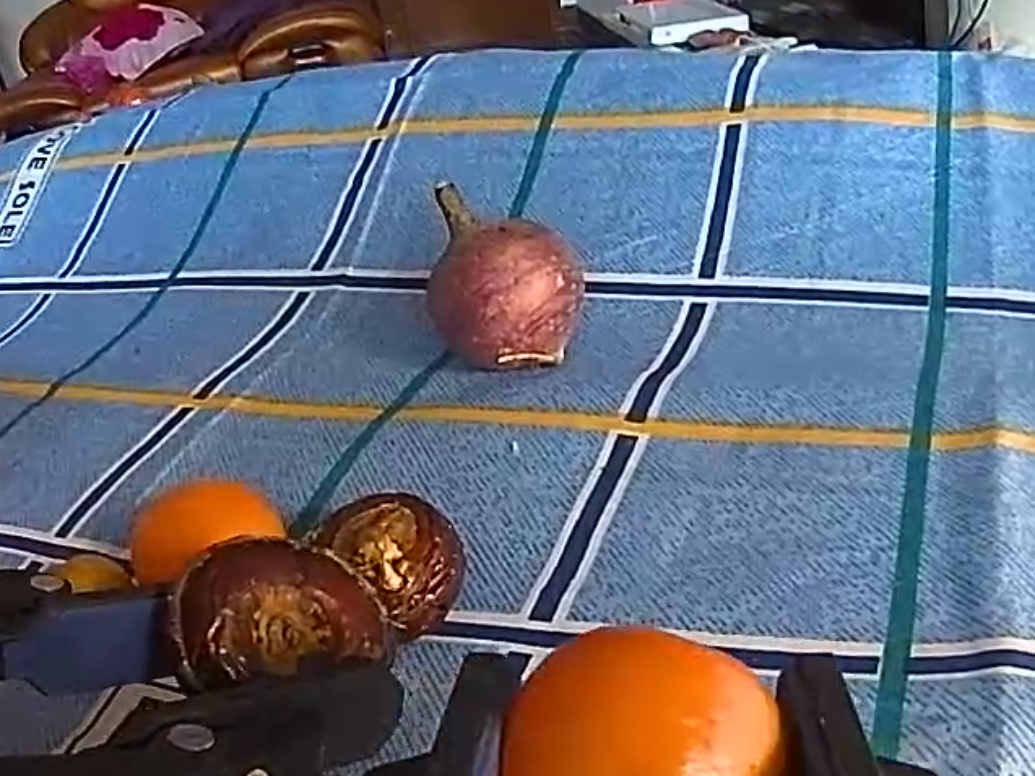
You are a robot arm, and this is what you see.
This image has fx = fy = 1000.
- What's the minimum gripper opening that fits around the purple-brown fruit at (507,284)?
- 4.7 cm
- The blue checked cloth at (967,380) vs the orange at (642,745), which is nearer the lens?
- The orange
- How far from the camera would you say the purple-brown fruit at (507,284) is?
- 29.2 cm
